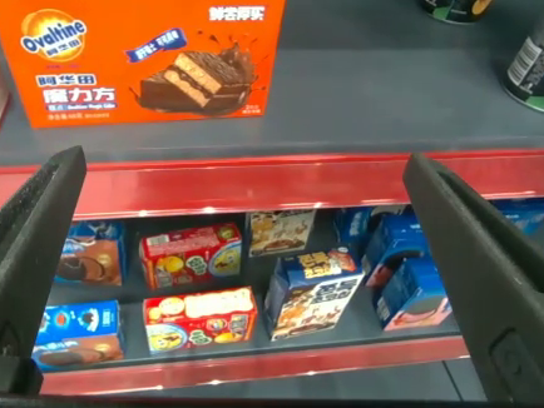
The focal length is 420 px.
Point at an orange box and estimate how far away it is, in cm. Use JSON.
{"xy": [141, 43], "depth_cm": 25.0}
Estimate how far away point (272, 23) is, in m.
0.254
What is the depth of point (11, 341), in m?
0.083
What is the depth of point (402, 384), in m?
0.905
